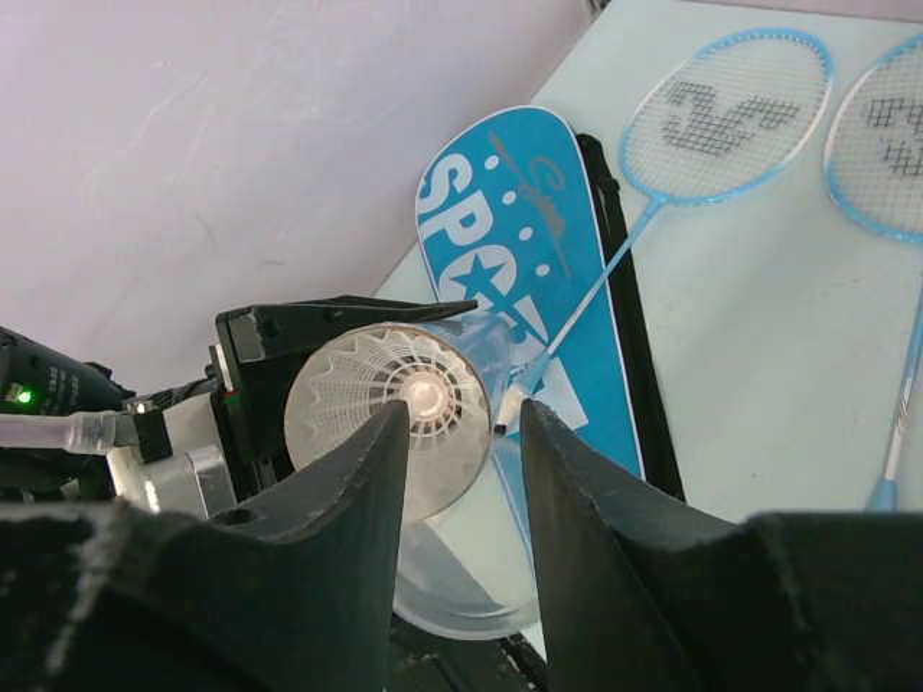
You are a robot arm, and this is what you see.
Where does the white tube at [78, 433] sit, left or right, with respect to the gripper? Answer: left
